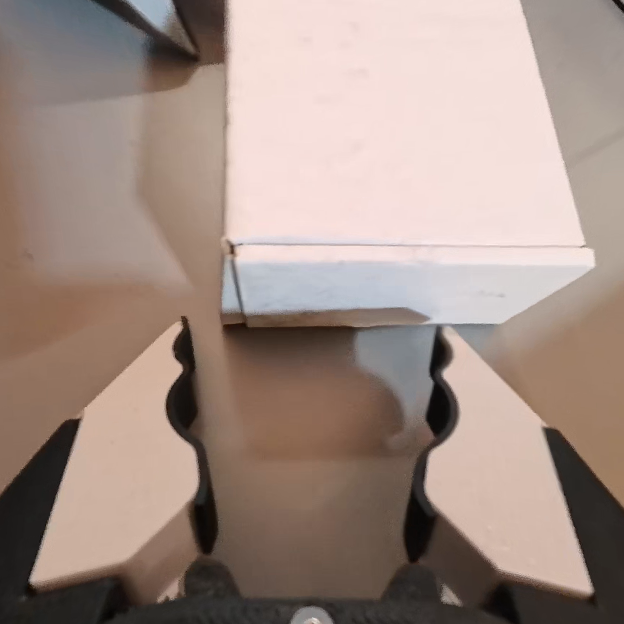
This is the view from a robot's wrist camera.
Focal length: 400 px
The actual distance between the surface at 235,73 and the box near 379,85 is close to 4.5 cm.
The actual distance between the surface at 418,512 and the surface at 457,508 is close to 0.7 cm.
The actual distance between the surface at 300,548 and the surface at 331,225 is close to 10.6 cm.
The actual distance between the surface at 81,602 and the surface at 277,225 is close to 9.0 cm.
